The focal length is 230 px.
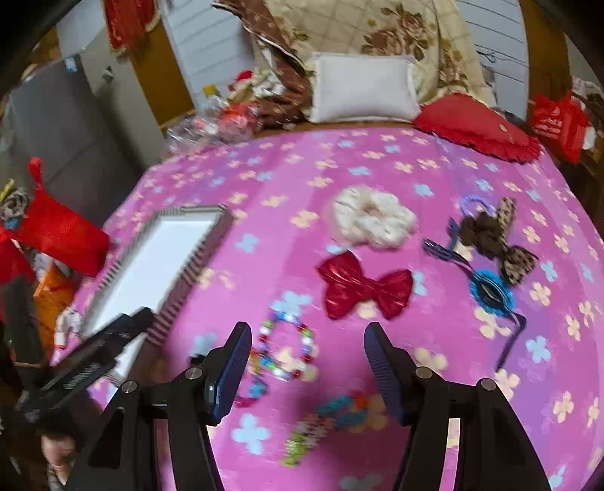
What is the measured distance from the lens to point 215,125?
0.804 meters

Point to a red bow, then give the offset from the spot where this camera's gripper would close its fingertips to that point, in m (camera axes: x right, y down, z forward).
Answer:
(364,286), offset (0.062, -0.017, 0.110)

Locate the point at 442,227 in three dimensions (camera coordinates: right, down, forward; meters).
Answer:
(0.200, -0.059, 0.290)

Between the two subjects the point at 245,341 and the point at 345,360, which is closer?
the point at 245,341

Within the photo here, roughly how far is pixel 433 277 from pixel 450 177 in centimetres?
25.3

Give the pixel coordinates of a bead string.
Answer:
[324,422]

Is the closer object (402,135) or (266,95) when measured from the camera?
(402,135)

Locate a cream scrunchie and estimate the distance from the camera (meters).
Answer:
[373,221], 0.274 meters

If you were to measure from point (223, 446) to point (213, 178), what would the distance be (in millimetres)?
579

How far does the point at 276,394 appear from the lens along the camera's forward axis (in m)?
0.205

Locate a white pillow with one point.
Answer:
(362,88)

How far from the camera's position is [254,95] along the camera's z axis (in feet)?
2.545

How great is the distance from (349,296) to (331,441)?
0.484 feet

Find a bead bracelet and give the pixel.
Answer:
[286,349]

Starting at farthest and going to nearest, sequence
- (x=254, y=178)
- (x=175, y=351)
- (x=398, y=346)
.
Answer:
(x=254, y=178), (x=175, y=351), (x=398, y=346)

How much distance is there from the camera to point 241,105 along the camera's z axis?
0.796 meters

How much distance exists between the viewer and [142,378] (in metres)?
0.222

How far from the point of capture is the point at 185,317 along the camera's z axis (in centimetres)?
28.5

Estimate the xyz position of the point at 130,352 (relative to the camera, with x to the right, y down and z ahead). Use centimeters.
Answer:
(-26.2, 12.6, 26.0)

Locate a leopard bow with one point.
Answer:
(520, 264)

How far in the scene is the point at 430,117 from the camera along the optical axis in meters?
0.512

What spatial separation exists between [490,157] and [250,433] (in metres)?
0.707

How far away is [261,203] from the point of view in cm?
41.0
